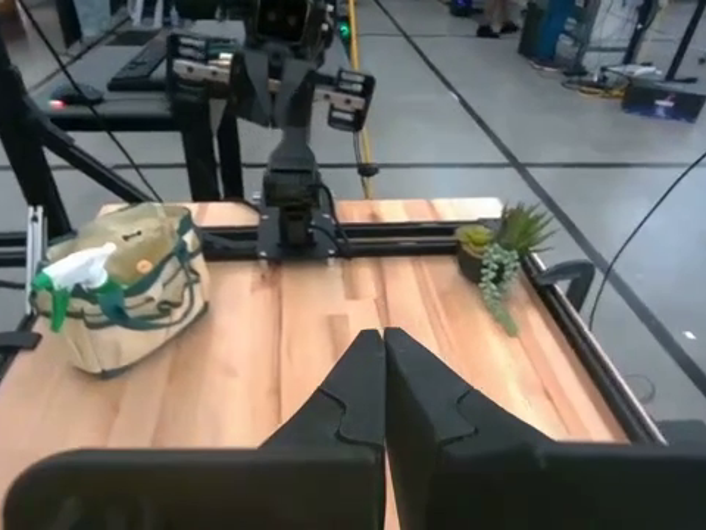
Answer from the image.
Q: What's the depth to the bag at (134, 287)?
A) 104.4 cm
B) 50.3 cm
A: B) 50.3 cm
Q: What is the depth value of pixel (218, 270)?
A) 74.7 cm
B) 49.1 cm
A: A) 74.7 cm
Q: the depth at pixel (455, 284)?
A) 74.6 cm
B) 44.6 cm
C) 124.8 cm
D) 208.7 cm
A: A) 74.6 cm
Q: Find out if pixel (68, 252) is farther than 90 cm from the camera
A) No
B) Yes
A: A) No
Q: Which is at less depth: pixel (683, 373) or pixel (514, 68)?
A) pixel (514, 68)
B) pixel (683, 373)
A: B) pixel (683, 373)
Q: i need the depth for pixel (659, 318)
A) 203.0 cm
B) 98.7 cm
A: A) 203.0 cm
